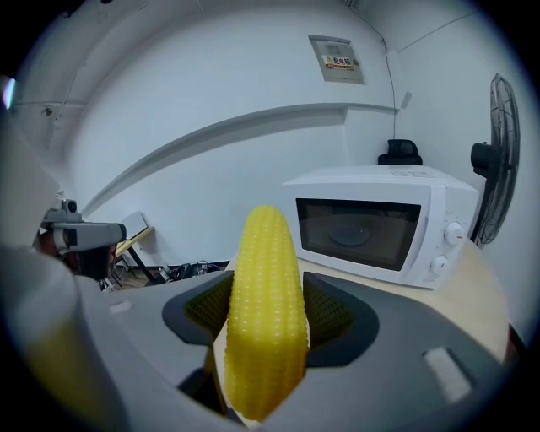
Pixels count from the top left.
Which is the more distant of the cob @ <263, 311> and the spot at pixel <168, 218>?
the spot at pixel <168, 218>
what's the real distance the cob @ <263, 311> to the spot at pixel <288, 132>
48in
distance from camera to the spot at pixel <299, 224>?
14in
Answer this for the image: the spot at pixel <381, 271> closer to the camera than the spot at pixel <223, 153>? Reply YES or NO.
YES
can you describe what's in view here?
a gripper is holding a yellow corn cob in front of the camera, with a white microwave on a light table behind it. there's a black fan on the right and a robot arm off to the left. the walls are plain white, with a small sign up high.
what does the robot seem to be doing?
holding a corn cob, maybe to put it in the microwave
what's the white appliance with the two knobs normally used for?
it's used for heating up or cooking food.
